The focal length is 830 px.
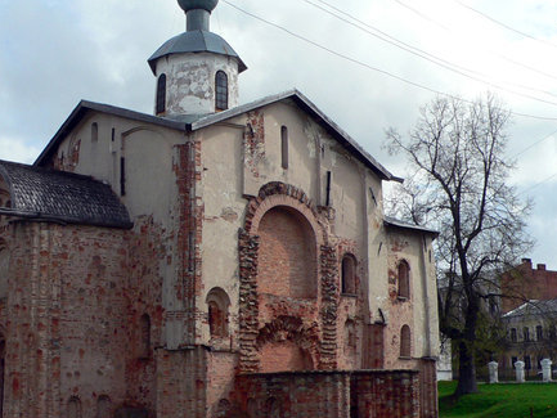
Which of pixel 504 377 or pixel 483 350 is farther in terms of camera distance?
pixel 504 377

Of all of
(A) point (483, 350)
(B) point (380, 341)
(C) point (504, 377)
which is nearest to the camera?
(B) point (380, 341)

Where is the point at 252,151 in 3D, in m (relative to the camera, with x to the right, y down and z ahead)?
(-0.73, -1.64, 23.60)

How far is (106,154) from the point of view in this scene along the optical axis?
2463cm

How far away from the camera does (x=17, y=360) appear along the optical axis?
20757mm

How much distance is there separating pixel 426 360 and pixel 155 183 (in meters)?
12.1

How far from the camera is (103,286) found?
22.5 meters

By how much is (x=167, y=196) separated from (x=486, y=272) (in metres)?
14.9

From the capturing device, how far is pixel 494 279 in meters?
32.3

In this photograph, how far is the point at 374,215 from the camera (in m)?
27.4

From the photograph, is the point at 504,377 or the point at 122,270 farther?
the point at 504,377

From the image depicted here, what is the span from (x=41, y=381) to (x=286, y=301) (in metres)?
7.16

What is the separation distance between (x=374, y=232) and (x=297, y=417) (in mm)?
8523

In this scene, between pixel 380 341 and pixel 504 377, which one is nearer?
pixel 380 341

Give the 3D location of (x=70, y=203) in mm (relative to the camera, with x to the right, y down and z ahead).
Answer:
(-5663, -140, 22323)

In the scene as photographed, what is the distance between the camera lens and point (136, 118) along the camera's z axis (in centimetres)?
2328

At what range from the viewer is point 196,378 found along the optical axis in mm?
20873

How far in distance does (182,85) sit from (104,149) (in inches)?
157

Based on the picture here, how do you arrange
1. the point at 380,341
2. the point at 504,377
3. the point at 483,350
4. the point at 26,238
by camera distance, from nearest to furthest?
the point at 26,238
the point at 380,341
the point at 483,350
the point at 504,377

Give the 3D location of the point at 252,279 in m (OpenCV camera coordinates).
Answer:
(-0.71, 1.93, 22.83)

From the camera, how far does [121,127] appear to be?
24.2 m

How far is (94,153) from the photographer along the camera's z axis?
25090 millimetres

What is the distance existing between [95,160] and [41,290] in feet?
17.5
